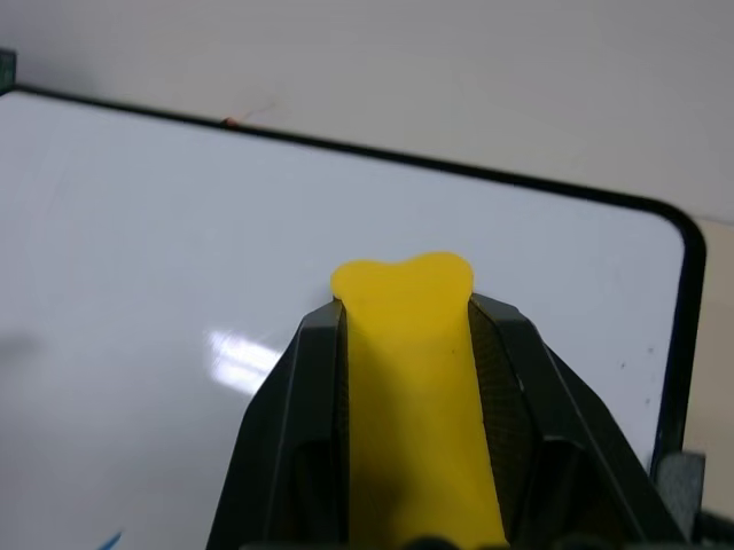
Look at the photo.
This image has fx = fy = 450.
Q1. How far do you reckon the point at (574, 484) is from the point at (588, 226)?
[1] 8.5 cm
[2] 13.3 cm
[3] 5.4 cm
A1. [1] 8.5 cm

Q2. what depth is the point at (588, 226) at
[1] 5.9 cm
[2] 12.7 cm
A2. [2] 12.7 cm

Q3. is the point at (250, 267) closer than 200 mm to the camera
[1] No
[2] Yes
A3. [2] Yes

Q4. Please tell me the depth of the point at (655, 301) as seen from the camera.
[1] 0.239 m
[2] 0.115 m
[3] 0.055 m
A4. [2] 0.115 m

